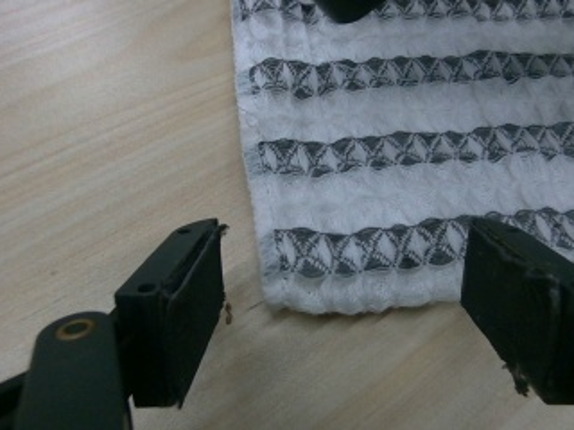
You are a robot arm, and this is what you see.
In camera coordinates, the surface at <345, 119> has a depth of 14 centimetres.
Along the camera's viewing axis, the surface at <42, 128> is 14 centimetres out.
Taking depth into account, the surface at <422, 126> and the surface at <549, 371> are 9 centimetres apart.
